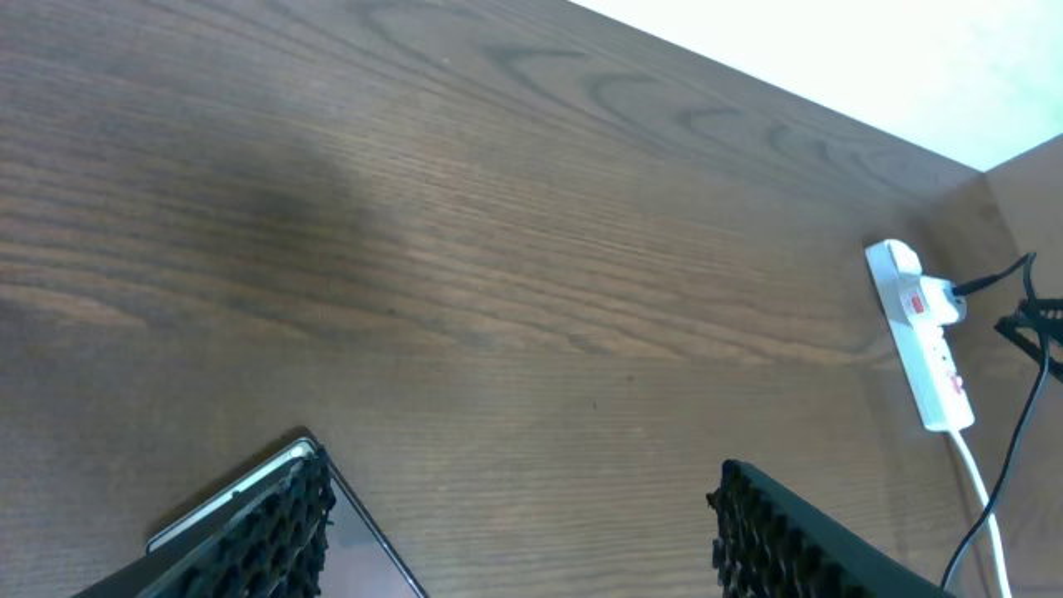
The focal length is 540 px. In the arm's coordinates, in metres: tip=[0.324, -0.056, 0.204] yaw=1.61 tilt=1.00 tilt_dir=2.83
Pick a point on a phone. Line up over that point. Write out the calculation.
Phone: pixel (367, 572)
Going straight down, the gripper lands at: (328, 532)
Error right in the image ≈ 0.021 m
Error up in the image ≈ -0.018 m
Image right, in the arm's axes = (cos(yaw), sin(yaw)) = (cos(1.61), sin(1.61)) = (-0.039, 0.999)
Image up, in the arm's axes = (-sin(yaw), cos(yaw)) = (-0.999, -0.039)
Move = error right · image right + error up · image up = 0.021 · (-0.039, 0.999) + (-0.018) · (-0.999, -0.039) = (0.017, 0.022) m
Target = tip + move = (0.324, -0.056) + (0.017, 0.022) = (0.341, -0.034) m
Length of the move = √(0.017² + 0.022²) = 0.028 m
Lined up already (within 0.02 m)? 0.028 ≥ 0.02, so no
